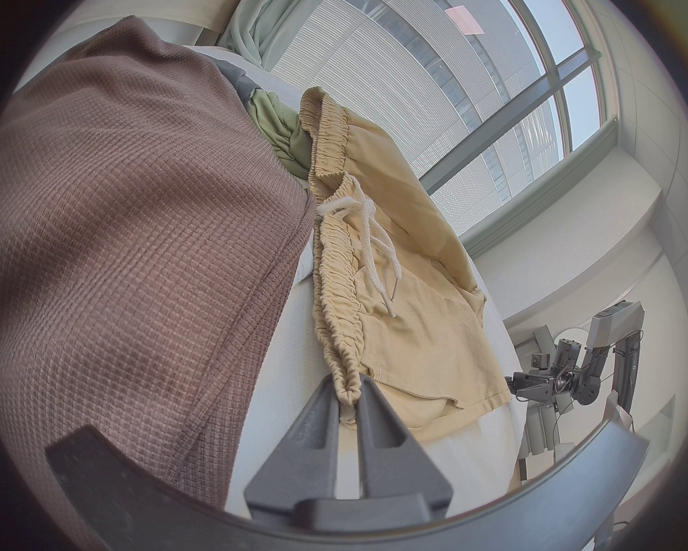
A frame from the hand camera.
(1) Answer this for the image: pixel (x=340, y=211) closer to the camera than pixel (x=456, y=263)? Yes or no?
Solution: yes
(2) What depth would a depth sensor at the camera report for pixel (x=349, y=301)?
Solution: about 10.3 cm
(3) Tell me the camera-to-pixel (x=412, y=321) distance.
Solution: about 16.4 cm
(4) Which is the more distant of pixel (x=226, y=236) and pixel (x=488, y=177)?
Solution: pixel (x=488, y=177)
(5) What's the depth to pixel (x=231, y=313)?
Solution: about 5.6 cm
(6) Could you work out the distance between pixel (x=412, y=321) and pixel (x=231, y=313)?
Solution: about 14.9 cm
